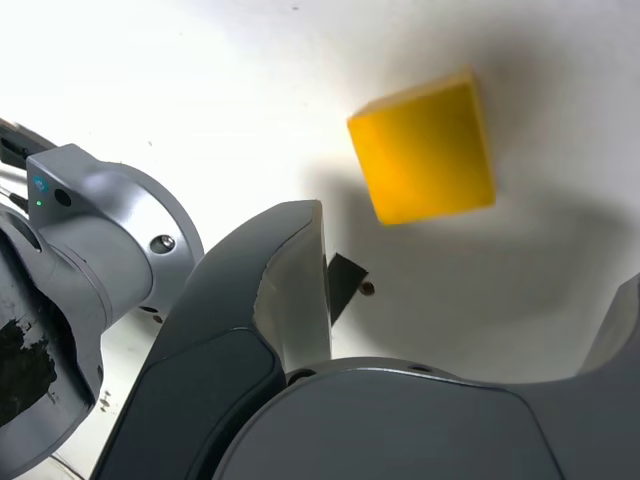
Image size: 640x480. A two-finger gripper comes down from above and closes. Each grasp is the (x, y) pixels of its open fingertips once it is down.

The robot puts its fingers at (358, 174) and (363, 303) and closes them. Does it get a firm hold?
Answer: No

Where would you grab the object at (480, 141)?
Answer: [[347, 164], [535, 110]]

